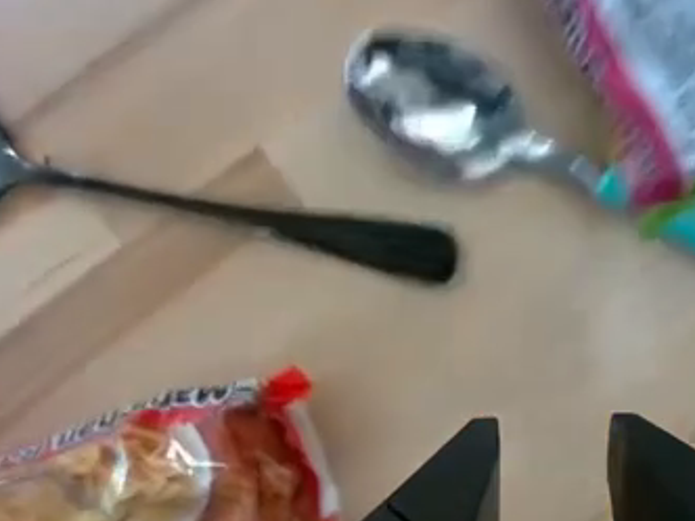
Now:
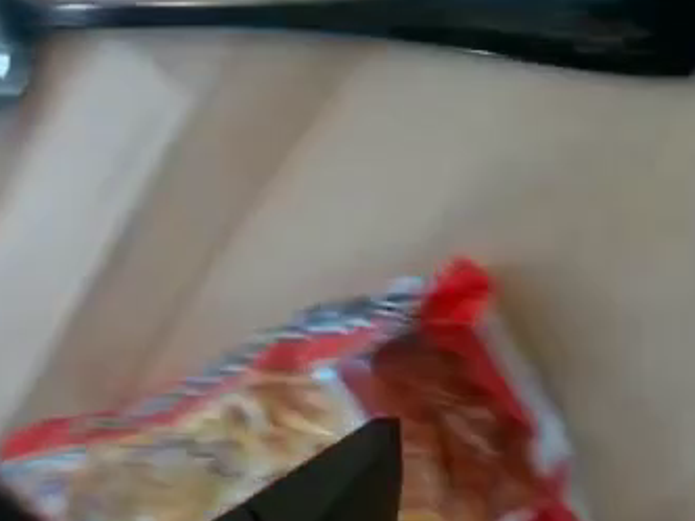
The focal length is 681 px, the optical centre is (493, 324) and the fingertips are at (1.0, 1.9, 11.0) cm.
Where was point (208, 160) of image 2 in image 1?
[118, 284]
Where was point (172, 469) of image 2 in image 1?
[34, 498]
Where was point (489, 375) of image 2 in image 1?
[300, 445]
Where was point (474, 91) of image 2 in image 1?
[314, 271]
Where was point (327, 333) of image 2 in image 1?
[185, 407]
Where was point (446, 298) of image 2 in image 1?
[281, 389]
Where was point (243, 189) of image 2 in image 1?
[138, 306]
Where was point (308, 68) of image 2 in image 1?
[210, 240]
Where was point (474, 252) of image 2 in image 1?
[296, 370]
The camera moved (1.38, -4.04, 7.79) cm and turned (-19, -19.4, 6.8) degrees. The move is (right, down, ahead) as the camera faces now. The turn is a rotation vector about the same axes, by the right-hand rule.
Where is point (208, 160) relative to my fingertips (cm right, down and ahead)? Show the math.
Same point in image 1: (118, 284)
Lens distortion: small
Corrected for the turn = (118, 284) rotated by (19, 19.4, -6.8) degrees = (352, 93)
Shift in x = 352 − 208 = 144 px
Pixels from centre = 352 − 493 = -141 px
Depth = (focal length × move right − pixels from centre × move ahead) / shift = (681 × 1.38 − (-141) × 7.79) / 144 = (939.78 − (-1098.39)) / 144 = 2038.17 / 144 = 14.2 cm
Right of the camera = (x − centre x) × depth / focal length = (208 − 493) × 14.2 / 681 = -5.9 cm
Down from the camera = (y − centre y) × depth / focal length = (160 − 324) × 14.2 / 681 = -3.4 cm
Offset = (right, down, depth) − fingertips = (-5.9, -3.4, 14.2) − (1.0, 1.9, 11.0) = (-6.9, -5.3, 3.2) cm
Between the fingers? no
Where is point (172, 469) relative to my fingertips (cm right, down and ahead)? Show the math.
Same point in image 1: (34, 498)
Lens distortion: small
Corrected for the turn = (34, 498) rotated by (19, 19.4, -6.8) degrees = (333, 291)
Shift in y = 291 − 469 = -178 px
Pixels from centre = 291 − 324 = -33 px
Depth = (focal length × move down − pixels from centre × move ahead) / shift = (681 × (-4.04) − (-33) × 7.79) / (-178) = (-2751.24 − (-257.07)) / (-178) = -2494.17 / (-178) = 14.0 cm
Right of the camera = (x − centre x) × depth / focal length = (172 − 493) × 14.0 / 681 = -6.6 cm
Down from the camera = (y − centre y) × depth / focal length = (469 − 324) × 14.0 / 681 = 3.0 cm
Offset = (right, down, depth) − fingertips = (-6.6, 3.0, 14.0) − (1.0, 1.9, 11.0) = (-7.6, 1.1, 3.0) cm
Between the fingers? no
